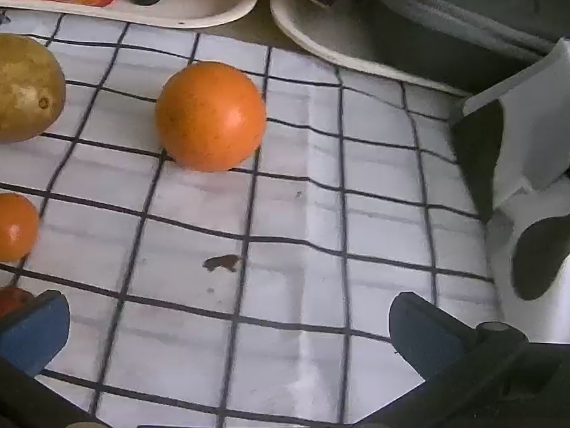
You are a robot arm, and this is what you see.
To push the small orange fruit at pixel (209,113) toward the yellow-brown round fruit at pixel (6,86), which side of the small orange fruit at pixel (209,113) does my hand go on, right or left, from the camera's view?
right

Which direction, left or right, should a viewer glance to move from the small orange fruit at pixel (209,113) over to the yellow-brown round fruit at pixel (6,86) in this picture?
left

